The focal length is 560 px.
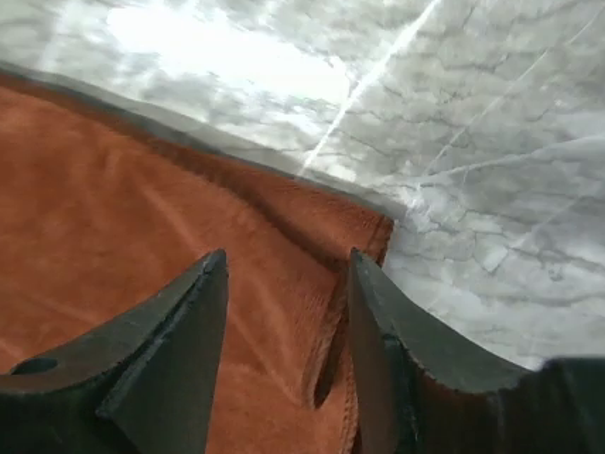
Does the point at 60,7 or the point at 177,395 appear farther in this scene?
the point at 60,7

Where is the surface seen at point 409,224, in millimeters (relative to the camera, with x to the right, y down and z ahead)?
(38, -1, 199)

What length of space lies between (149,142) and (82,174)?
31mm

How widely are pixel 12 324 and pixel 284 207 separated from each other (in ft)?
0.523

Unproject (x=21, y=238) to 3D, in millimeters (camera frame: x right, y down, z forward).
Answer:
(-115, 5, 228)

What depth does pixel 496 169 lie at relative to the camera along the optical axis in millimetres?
180

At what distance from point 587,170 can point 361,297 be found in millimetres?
99

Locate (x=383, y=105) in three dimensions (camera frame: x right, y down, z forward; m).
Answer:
(0.027, -0.040, 0.182)

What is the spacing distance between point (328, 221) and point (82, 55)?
11.3 centimetres

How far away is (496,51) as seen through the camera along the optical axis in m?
0.163

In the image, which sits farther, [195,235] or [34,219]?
[34,219]

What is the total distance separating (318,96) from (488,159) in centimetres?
6.0

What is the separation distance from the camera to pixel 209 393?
0.416ft

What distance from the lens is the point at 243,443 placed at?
24.8cm

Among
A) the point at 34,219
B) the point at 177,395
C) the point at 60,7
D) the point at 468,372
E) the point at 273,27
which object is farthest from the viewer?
the point at 34,219

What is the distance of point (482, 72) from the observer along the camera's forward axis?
16.7cm

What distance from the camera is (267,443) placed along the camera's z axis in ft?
0.803

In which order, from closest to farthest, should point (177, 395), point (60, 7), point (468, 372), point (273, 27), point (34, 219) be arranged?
1. point (468, 372)
2. point (177, 395)
3. point (273, 27)
4. point (60, 7)
5. point (34, 219)

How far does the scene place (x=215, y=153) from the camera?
0.210 meters

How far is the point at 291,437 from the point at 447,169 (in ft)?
0.438

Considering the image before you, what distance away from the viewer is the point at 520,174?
0.585ft

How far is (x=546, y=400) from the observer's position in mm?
36

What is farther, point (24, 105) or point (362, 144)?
point (24, 105)
